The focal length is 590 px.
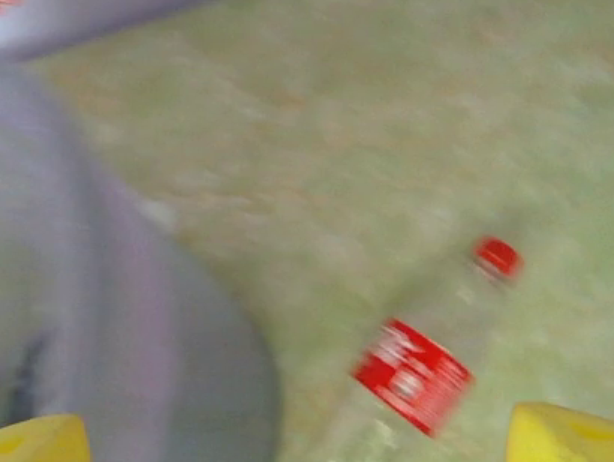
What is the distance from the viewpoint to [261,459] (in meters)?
0.375

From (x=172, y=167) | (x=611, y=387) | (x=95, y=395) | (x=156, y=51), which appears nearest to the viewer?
(x=95, y=395)

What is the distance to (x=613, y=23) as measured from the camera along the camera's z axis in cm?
45.6

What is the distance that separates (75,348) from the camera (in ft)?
0.527

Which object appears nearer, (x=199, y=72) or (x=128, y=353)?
(x=128, y=353)

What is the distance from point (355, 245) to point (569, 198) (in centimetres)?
15.6

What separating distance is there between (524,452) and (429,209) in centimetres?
35.9

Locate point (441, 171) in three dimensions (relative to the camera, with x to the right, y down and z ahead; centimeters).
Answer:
(10.2, -4.5, 44.8)

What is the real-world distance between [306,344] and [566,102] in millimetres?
267

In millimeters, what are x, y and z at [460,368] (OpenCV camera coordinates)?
(90, 80, 349)

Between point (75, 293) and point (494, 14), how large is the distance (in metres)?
0.434

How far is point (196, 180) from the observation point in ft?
1.613

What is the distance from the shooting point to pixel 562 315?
1.300 ft

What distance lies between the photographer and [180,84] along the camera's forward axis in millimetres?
529

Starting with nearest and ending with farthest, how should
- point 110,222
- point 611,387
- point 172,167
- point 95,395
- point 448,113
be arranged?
point 95,395 < point 110,222 < point 611,387 < point 448,113 < point 172,167

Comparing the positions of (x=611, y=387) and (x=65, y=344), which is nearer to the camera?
(x=65, y=344)

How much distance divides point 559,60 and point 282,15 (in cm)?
24.1

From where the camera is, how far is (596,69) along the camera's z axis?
447 mm

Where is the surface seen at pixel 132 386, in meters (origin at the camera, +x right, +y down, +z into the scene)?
(-0.054, 0.048, 0.179)

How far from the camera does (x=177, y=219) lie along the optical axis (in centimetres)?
48.4

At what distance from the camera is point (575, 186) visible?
422mm

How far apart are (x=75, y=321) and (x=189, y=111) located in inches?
14.97
